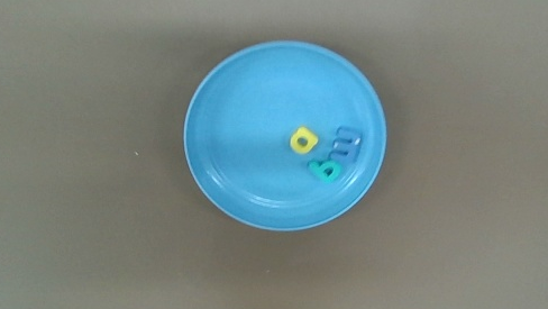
Operator: Measure the width of the blue plate from the image.
Robot: 196 mm
Operator: What's the z-distance of the blue plate from the camera?
Robot: 425 mm
